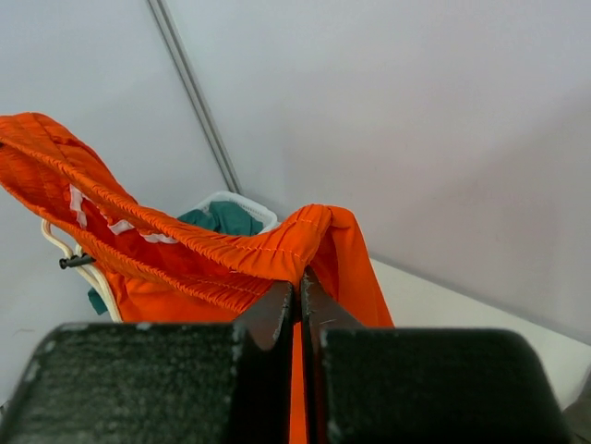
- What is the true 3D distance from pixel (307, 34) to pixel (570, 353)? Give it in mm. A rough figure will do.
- around 691mm
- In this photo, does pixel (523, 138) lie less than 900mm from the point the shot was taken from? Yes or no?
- yes
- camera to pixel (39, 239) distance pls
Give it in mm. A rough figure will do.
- around 740mm
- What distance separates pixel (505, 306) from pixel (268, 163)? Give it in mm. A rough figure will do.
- around 597mm
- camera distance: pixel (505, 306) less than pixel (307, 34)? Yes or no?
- no
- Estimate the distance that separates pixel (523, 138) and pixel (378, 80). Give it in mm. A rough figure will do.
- around 219mm
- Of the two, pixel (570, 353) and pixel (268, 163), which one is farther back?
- pixel (268, 163)
